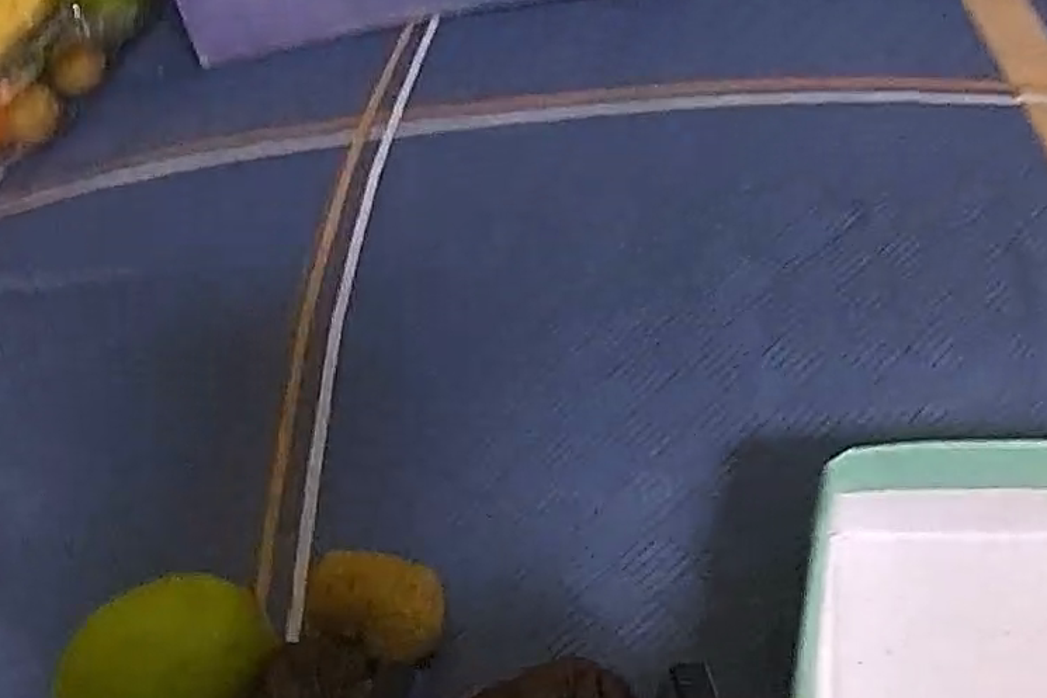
After rotating the picture a whole turn, is the yellow-brown fruit seen at x=378, y=603 on the right or left of the green pear-like fruit seen at x=158, y=674? Answer: Right.
To wedge a folded napkin into the gap between the yellow-brown fruit seen at x=378, y=603 and the green pear-like fruit seen at x=158, y=674, which side of the green pear-like fruit seen at x=158, y=674 should it go against, from the camera's view: right or left? Answer: Right.
